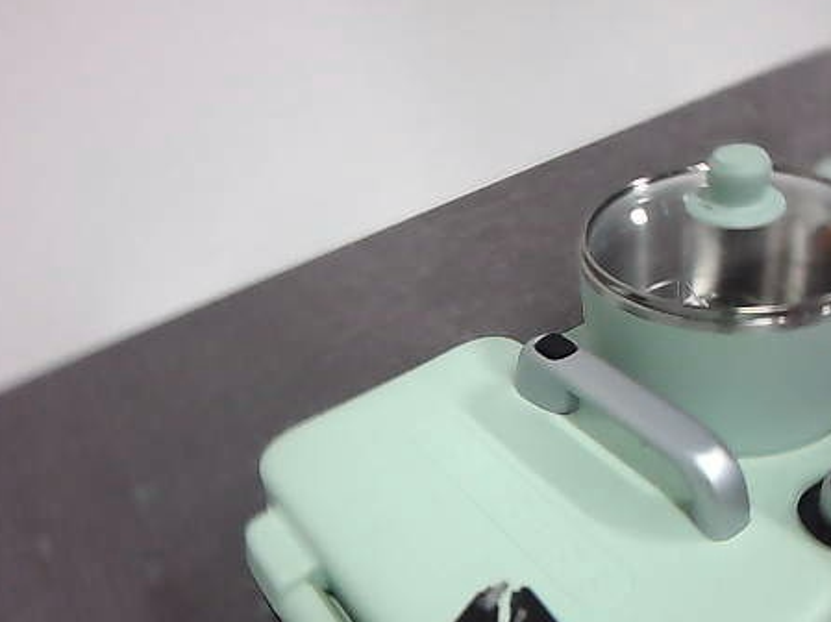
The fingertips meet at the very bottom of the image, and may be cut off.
Only counting the approach direction, the flat griddle cover near <508, 510> is forward of the fingertip plane by 24.3 cm.
